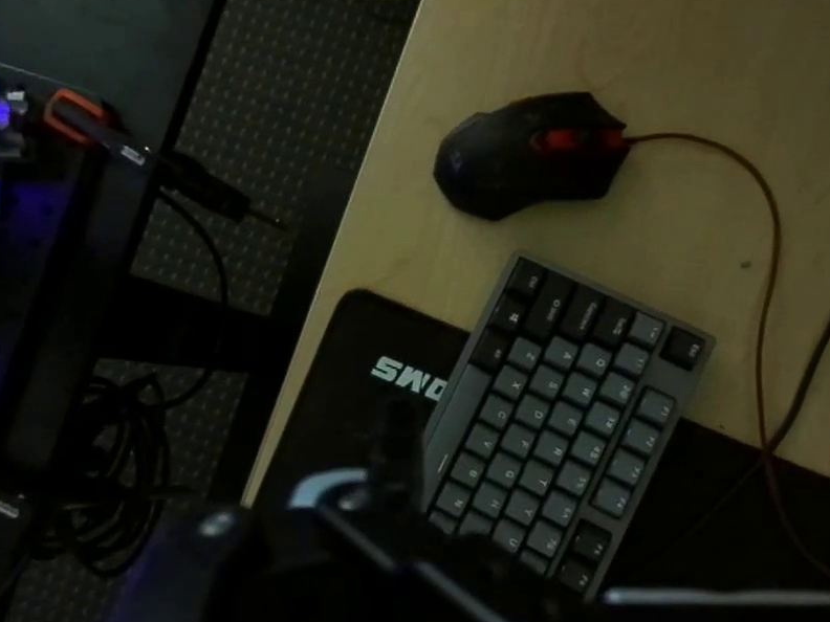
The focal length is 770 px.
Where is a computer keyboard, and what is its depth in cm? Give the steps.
Pixel: (574, 376)
Opposite edges: (452, 374), (654, 470)
Size in the image = √((654 - 452)² + (470 - 374)²) = 224 px
Physical size ≈ 13.1 cm
Distance = focal length × physical size / size in the image = 770 × 13.1 / 224 = 45.0 cm
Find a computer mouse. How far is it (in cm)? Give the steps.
Pixel: (538, 151)
Opposite edges: (435, 175), (622, 135)
Size in the image = √((622 - 435)² + (175 - 135)²) = 191 px
Physical size ≈ 11.8 cm
Distance = focal length × physical size / size in the image = 770 × 11.8 / 191 = 47.6 cm
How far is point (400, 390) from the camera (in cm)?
48.6
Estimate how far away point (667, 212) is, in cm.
48.3
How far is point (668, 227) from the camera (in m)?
0.482
